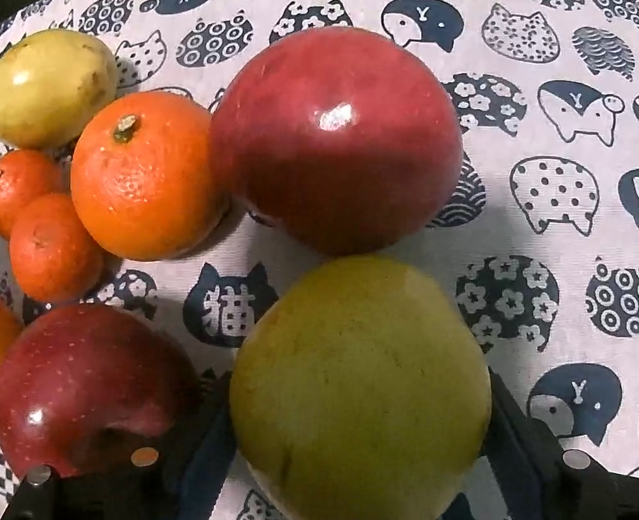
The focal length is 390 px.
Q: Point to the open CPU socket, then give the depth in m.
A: I can't spot any open CPU socket.
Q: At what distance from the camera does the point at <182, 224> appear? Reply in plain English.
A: About 0.121 m from the camera.
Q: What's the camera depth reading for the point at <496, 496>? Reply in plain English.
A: I'd estimate 0.111 m.
